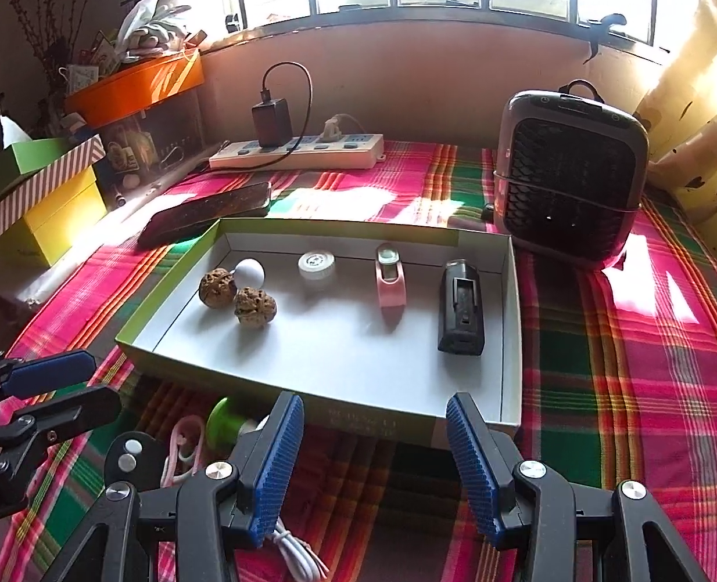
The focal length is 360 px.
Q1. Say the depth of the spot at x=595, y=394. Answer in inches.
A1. Approximately 6.7 inches

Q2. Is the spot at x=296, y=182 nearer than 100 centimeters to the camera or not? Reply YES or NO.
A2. YES

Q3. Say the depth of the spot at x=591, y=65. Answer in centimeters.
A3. Approximately 36.7 centimeters

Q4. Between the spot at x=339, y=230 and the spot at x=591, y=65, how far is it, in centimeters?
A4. Approximately 47.2 centimeters

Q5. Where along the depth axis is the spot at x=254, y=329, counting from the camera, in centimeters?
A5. Approximately 23.7 centimeters

